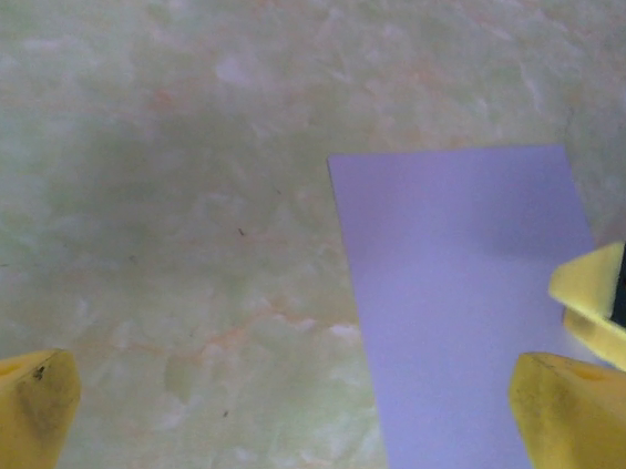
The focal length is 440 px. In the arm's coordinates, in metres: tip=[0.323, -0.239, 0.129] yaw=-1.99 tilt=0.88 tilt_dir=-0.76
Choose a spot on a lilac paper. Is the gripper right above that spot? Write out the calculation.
Lilac paper: at (457, 237)
Spot straight below the gripper: (198, 344)
Gap right in the picture ≈ 0.152 m
Gap up in the picture ≈ 0.064 m
Picture right, in the arm's axes = (cos(yaw), sin(yaw)) = (cos(-1.99), sin(-1.99)) = (-0.407, -0.913)
Picture up, in the arm's axes = (-sin(yaw), cos(yaw)) = (0.913, -0.407)
Move = gap right · picture right + gap up · picture up = 0.152 · (-0.407, -0.913) + 0.064 · (0.913, -0.407) = (-0.003, -0.165) m
Goal = tip + move = (0.323, -0.239) + (-0.003, -0.165) = (0.320, -0.404) m
Distance to move = √((-0.003)² + (-0.165)²) = 0.165 m
Lined up (within 0.02 m)? 0.165 ≥ 0.02, so no
